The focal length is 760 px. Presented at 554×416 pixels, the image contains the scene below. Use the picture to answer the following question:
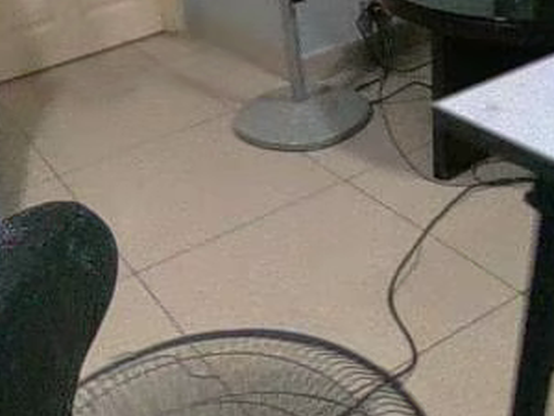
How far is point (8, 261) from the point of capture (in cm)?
7.8

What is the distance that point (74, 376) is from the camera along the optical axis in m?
0.086

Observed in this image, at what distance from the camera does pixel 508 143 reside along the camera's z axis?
0.466 m

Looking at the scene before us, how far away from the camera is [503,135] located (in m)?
0.471

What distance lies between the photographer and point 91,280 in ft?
0.298

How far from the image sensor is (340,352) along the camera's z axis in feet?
2.121
